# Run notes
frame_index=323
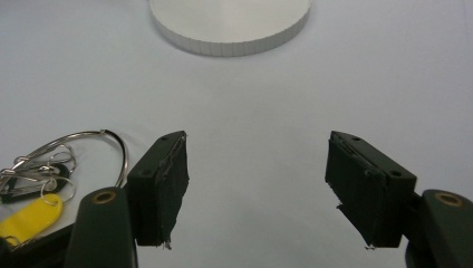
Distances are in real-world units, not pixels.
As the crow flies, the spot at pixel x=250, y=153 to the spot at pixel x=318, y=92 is 79 millimetres.
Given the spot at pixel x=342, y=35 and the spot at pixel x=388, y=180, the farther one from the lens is the spot at pixel x=342, y=35.
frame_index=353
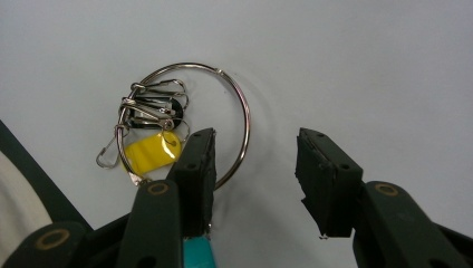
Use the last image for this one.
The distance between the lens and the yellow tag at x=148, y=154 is 165 millimetres.
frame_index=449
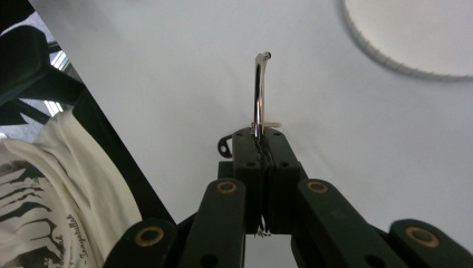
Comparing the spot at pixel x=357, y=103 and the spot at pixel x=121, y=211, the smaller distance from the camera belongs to the spot at pixel x=357, y=103.
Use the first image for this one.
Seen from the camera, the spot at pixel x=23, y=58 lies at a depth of 230 millimetres.
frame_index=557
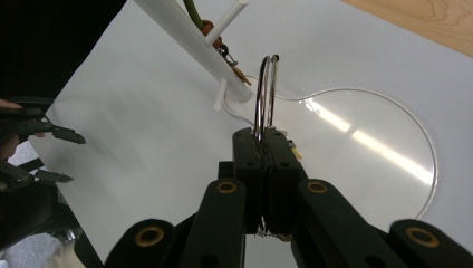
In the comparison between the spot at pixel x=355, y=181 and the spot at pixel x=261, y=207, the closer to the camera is the spot at pixel x=261, y=207.
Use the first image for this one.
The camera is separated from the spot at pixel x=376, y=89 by 198 millimetres.
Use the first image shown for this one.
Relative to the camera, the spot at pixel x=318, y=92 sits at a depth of 199 millimetres.
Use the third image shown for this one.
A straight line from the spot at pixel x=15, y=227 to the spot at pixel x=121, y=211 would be 129 millimetres long.
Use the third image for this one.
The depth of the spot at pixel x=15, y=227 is 322 millimetres.
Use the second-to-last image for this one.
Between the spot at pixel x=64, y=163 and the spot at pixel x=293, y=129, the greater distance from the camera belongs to the spot at pixel x=64, y=163.
